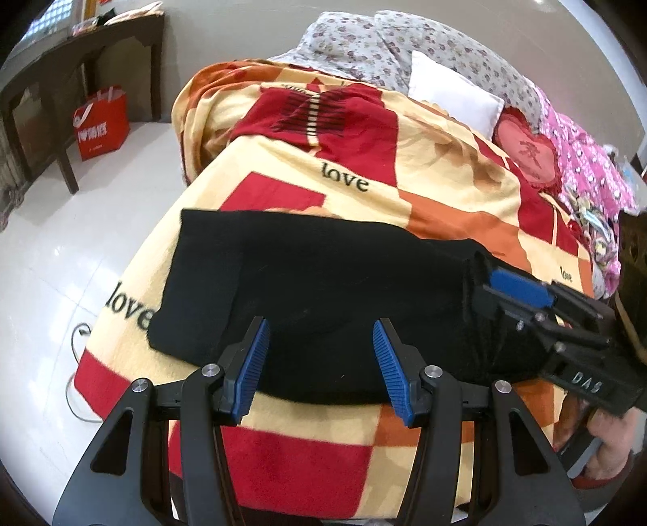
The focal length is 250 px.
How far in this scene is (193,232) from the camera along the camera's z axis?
170 mm

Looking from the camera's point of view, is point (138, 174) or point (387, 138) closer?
point (387, 138)

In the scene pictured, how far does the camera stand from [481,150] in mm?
431

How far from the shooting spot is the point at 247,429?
0.412ft

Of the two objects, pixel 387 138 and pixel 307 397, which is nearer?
pixel 307 397

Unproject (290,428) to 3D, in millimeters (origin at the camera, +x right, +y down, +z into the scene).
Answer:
(-19, 104, 133)

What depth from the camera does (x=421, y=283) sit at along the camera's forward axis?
18.7cm

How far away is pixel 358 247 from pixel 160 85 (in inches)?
70.02

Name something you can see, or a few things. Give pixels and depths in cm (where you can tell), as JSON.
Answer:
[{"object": "white tiled floor", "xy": [60, 263]}, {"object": "checked blanket", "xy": [425, 170], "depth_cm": 32.7}, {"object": "black pants", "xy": [307, 291], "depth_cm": 16.3}, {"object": "red shopping bag", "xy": [101, 121]}, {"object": "white pillow", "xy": [454, 94], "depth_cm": 61.8}, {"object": "dark wooden table", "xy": [81, 60]}]

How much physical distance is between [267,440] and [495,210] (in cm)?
42.4

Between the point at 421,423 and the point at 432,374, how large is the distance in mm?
18

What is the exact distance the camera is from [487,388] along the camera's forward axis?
0.068m

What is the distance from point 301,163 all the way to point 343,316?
0.194 meters

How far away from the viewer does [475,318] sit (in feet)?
0.575

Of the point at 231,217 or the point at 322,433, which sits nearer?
the point at 322,433

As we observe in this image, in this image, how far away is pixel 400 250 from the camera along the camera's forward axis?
0.192 m

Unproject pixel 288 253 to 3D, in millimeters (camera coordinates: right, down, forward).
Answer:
(-22, -8, 174)

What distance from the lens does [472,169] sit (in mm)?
325
